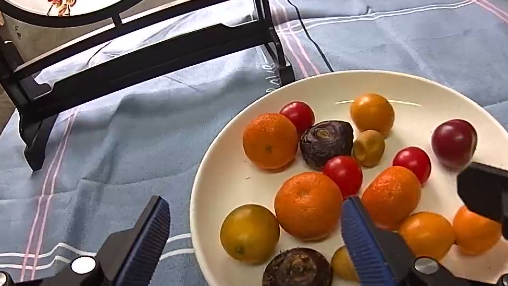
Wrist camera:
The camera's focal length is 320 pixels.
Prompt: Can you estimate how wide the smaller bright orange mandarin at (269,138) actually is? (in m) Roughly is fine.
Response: Around 0.04 m

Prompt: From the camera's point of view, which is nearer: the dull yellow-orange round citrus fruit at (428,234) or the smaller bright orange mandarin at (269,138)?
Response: The dull yellow-orange round citrus fruit

